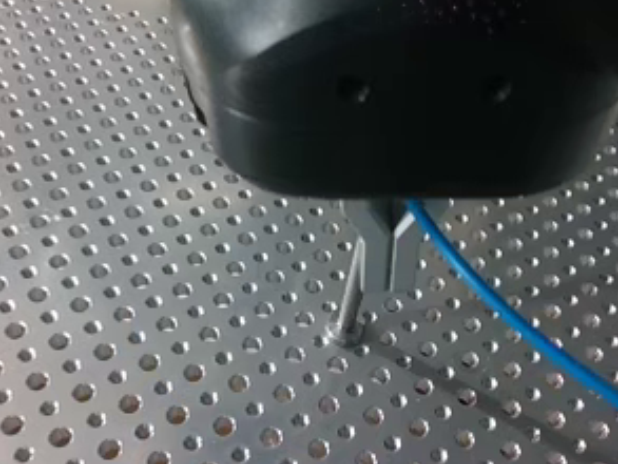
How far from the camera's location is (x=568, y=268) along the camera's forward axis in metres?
0.34

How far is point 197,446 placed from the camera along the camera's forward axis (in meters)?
0.26

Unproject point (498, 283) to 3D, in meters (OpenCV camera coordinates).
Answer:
(0.099, 0.027, 0.328)

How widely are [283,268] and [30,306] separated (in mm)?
117

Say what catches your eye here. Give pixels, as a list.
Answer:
- thin upright post [353,296]

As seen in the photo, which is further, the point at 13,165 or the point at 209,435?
the point at 13,165

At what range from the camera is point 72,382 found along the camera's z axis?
0.899 feet

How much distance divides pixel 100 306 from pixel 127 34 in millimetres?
215

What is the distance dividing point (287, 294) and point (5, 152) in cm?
17.7

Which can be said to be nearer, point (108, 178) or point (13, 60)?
point (108, 178)

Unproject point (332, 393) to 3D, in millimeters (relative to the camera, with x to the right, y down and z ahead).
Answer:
(10, 71, 280)

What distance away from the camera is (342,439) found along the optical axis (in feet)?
0.88

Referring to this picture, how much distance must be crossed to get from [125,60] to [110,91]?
0.03m

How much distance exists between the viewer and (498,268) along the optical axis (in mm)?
334

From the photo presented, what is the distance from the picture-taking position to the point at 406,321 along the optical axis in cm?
30.8

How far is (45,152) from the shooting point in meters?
0.36

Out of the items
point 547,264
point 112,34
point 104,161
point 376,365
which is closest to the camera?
point 376,365

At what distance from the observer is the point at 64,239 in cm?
32.2
